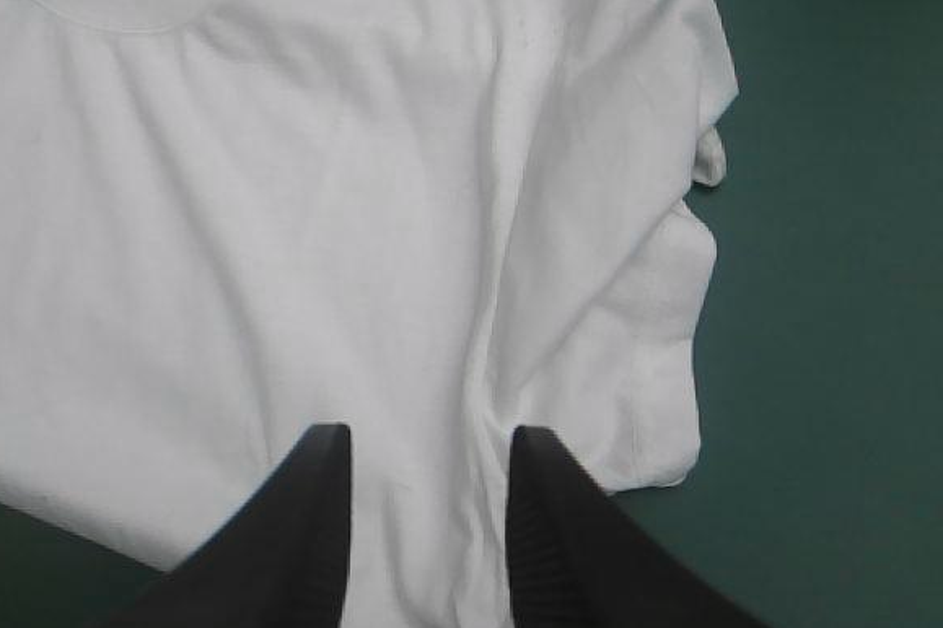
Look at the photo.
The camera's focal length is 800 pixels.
<question>Tell me how far the end effector's fingertips are from the sleeve. Answer in metres.</question>
<answer>0.210 metres.</answer>
<question>Work out how far the T-shirt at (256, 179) is from the camera's viewpoint. Answer in metres.</question>
<answer>0.352 metres.</answer>
<question>left shift needed to align gripper with the T-shirt? True or false?</question>
<answer>True.</answer>
